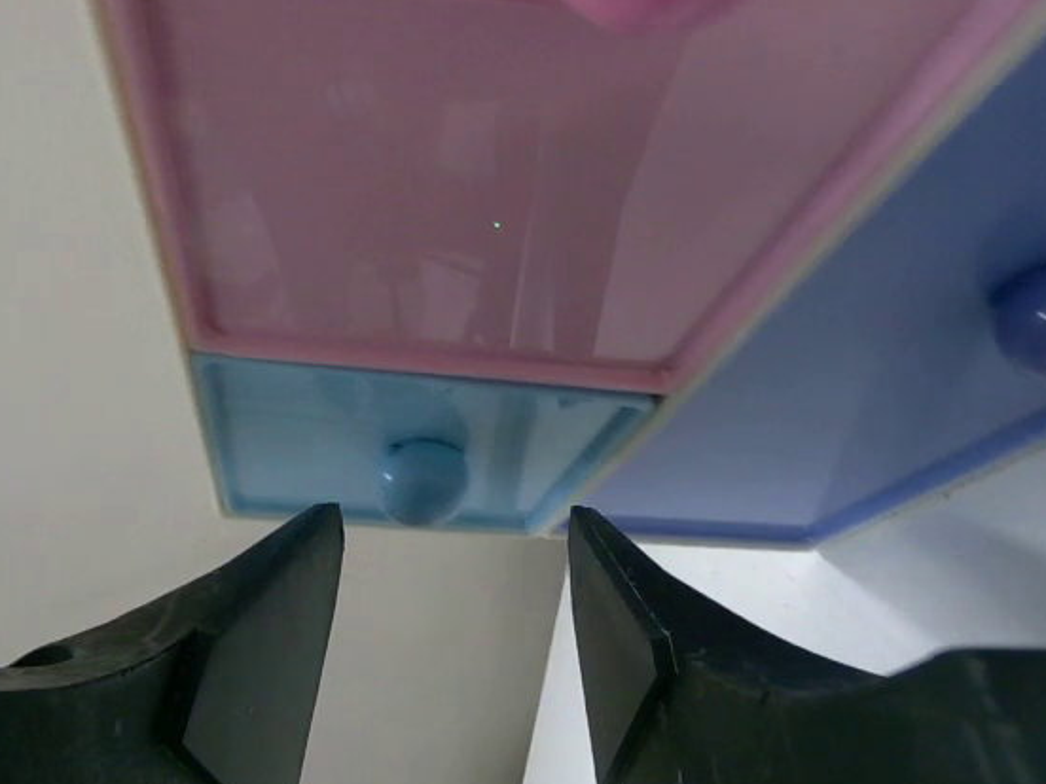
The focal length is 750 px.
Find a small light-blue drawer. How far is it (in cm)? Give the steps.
Pixel: (296, 444)
Edge pixels: (207, 432), (594, 469)
Size in pixels = sqrt((594 - 207)**2 + (469 - 432)**2) = 389 px
Actual size ~ 7.4 cm
Distance = focal length * actual size / size in pixels = 750 * 7.4 / 389 = 14.3 cm
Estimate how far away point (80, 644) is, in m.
0.078
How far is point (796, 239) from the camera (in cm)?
8.6
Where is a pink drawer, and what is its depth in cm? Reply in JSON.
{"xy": [429, 207], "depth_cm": 8.3}
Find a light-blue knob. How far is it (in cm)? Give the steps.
Pixel: (423, 476)
Edge pixels: (379, 481), (467, 481)
Size in pixels = 467 - 379 = 88 px
Actual size ~ 1.7 cm
Distance = focal length * actual size / size in pixels = 750 * 1.7 / 88 = 14.5 cm
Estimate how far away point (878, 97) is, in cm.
6.9
